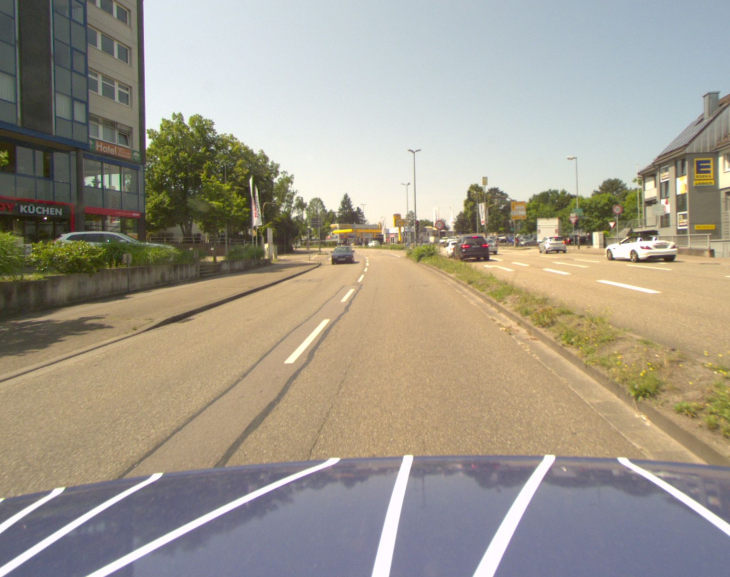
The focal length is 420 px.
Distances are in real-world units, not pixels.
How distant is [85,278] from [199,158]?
5318cm

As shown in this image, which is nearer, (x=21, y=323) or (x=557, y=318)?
(x=557, y=318)

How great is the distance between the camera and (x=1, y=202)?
79.7 ft

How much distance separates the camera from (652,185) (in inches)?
1622

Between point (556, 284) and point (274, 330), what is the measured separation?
8.80 metres

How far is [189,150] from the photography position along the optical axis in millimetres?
63454

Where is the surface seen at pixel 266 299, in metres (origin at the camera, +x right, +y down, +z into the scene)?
(-3.00, 0.29, 13.72)

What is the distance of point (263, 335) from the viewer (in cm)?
834

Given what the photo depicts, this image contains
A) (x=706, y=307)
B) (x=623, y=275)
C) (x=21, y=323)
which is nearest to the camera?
(x=706, y=307)

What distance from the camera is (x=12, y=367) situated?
23.3 feet

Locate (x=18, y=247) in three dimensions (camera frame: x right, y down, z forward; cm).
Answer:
(-868, -114, 1160)

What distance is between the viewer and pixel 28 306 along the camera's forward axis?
37.9ft

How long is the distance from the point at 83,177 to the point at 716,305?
105ft

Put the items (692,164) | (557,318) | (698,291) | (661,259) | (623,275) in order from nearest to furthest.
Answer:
(557,318) → (698,291) → (623,275) → (661,259) → (692,164)

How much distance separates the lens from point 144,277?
1641cm

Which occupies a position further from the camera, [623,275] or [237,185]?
[237,185]

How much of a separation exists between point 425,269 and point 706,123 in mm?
27907

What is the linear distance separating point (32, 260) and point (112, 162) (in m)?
20.8

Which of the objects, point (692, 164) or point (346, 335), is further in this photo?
point (692, 164)

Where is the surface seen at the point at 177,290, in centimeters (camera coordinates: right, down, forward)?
(-691, -2, 1666)

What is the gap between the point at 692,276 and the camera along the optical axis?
41.7 feet

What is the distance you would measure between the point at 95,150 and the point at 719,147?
151 feet

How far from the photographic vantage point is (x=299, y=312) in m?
10.7
